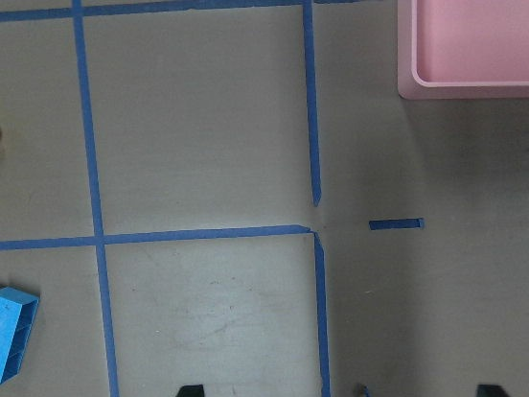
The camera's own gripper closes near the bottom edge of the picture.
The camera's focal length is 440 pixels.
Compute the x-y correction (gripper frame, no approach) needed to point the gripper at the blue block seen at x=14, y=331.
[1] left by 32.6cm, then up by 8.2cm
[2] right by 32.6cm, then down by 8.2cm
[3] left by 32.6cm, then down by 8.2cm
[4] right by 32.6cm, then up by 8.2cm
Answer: 3
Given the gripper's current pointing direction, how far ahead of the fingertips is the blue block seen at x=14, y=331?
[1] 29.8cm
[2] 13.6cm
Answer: 1
